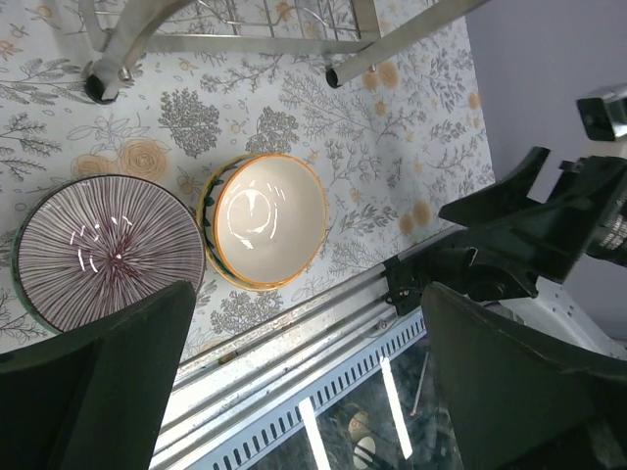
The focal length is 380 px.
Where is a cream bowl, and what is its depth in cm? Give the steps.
Position in the image: (266, 211)
Edges: (263, 155), (268, 286)
Size in the image = √((268 - 263)² + (286 - 155)²) = 131 px
Real size ≈ 11.1 cm
Depth = focal length × real size / size in the image = 380 × 11.1 / 131 = 32.2 cm
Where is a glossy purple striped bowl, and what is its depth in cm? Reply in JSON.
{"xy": [108, 240], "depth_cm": 28.7}
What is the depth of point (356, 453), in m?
0.470
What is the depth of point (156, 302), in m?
0.116
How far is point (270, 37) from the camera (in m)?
0.374
